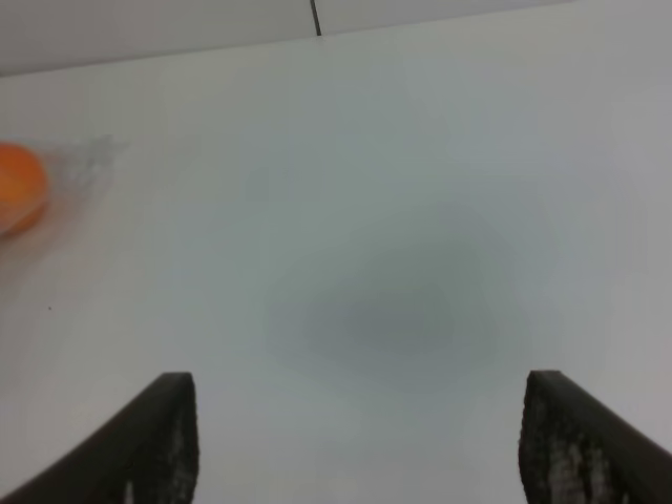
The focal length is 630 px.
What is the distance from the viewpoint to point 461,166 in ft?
1.70

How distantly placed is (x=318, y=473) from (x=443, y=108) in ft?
1.13

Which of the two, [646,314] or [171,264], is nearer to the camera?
[646,314]

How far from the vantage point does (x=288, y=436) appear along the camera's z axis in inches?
15.41

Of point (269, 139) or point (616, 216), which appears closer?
point (616, 216)

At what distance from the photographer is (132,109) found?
649mm

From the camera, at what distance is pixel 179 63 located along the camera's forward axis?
69.0 centimetres

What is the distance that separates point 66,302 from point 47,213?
109 millimetres

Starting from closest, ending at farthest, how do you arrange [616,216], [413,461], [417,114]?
[413,461]
[616,216]
[417,114]

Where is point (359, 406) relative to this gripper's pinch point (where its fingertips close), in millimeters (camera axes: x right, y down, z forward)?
(12, 64, 276)

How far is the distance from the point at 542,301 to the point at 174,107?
0.41m

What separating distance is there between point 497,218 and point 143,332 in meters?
0.28

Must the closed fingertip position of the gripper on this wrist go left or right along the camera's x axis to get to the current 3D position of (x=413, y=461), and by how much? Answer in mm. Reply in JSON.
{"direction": "right", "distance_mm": 41}

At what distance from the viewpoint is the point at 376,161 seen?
0.54 m

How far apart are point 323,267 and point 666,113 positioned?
1.007 ft

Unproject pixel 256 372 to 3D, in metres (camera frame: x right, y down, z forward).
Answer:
(-0.052, 0.078, 0.425)

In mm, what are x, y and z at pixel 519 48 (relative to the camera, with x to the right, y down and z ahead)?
(177, -197, 609)

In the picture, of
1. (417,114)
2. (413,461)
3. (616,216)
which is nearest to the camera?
(413,461)

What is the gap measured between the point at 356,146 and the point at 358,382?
0.765 ft

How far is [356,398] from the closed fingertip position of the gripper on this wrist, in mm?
286

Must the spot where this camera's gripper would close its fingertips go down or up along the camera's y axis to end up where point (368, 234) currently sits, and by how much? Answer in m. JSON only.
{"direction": "up", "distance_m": 0.047}

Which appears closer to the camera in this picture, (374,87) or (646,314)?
(646,314)

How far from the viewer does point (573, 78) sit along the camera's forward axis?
0.57 metres

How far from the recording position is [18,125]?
0.67 metres

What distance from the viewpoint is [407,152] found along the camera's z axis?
1.775ft

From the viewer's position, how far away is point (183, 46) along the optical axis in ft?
2.28

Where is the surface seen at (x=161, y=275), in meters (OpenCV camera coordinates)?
(-0.135, 0.016, 0.497)
